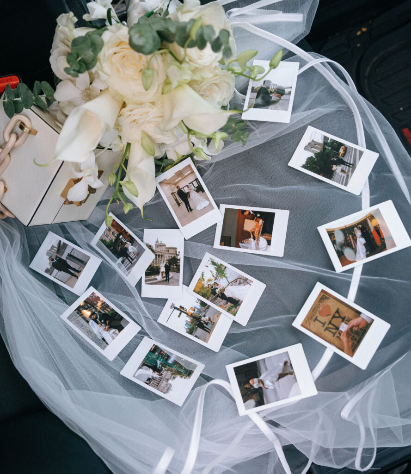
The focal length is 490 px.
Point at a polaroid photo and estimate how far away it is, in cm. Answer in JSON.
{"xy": [340, 326], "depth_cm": 52.6}
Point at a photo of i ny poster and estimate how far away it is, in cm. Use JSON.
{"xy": [333, 321], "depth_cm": 52.5}
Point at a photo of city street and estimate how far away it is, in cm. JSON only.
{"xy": [164, 371], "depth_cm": 54.1}
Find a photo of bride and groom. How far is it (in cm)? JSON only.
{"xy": [361, 238], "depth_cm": 52.7}
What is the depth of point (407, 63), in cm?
70.6
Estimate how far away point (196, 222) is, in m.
0.545
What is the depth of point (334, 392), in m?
0.516
